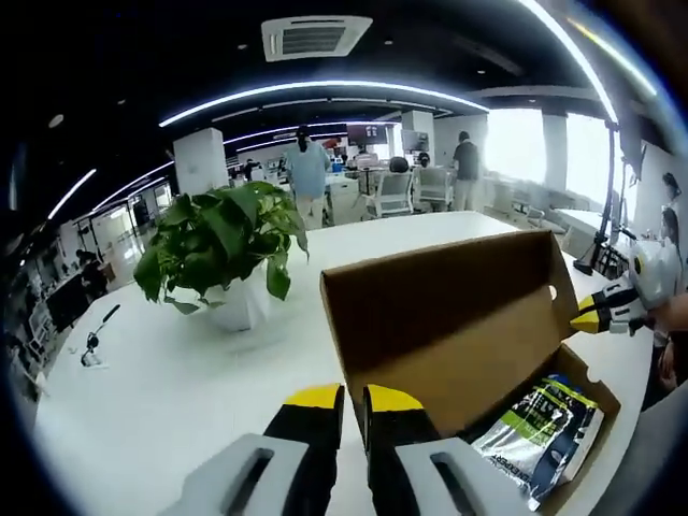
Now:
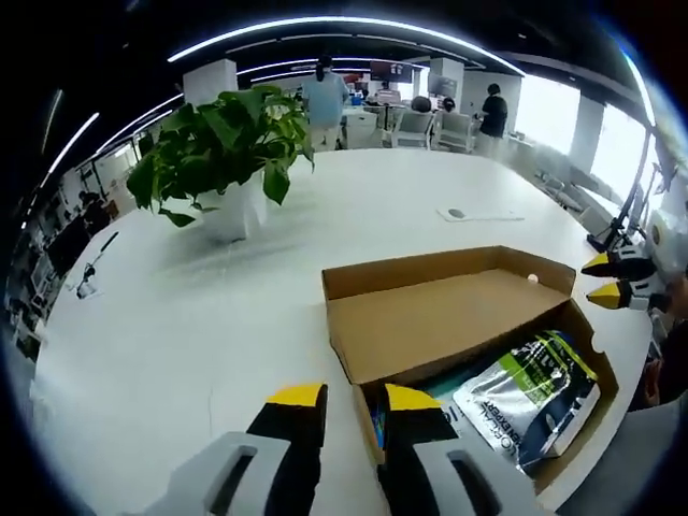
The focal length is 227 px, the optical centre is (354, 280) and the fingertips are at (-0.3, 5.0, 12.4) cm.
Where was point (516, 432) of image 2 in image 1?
[525, 473]
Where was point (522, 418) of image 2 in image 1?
[529, 460]
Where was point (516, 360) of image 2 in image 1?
[517, 414]
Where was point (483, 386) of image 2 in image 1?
[489, 442]
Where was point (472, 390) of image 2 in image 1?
[480, 448]
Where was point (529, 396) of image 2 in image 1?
[533, 440]
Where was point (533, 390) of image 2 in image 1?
[536, 435]
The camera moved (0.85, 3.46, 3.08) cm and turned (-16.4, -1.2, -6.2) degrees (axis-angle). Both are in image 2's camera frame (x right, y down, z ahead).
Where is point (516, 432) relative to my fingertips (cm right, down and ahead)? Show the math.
Match in image 1: (525, 473)
Lens distortion: too large to triangulate
Estimated depth ~ 13.0 cm
Right of the camera ~ 14.7 cm
Down from the camera ~ 13.8 cm
Offset = (right, down, depth) - fingertips = (14.7, 13.8, 13.0) - (-0.3, 5.0, 12.4) = (15.0, 8.8, 0.6) cm
Would the fingertips close on that exact spot? no
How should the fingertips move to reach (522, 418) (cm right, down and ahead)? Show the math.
Match in image 1: (529, 460)
Lens distortion: too large to triangulate
Estimated depth ~ 13.8 cm
Right of the camera ~ 15.7 cm
Down from the camera ~ 12.9 cm
Offset = (right, down, depth) - fingertips = (15.7, 12.9, 13.8) - (-0.3, 5.0, 12.4) = (16.0, 7.9, 1.4) cm
Would the fingertips close on that exact spot? no
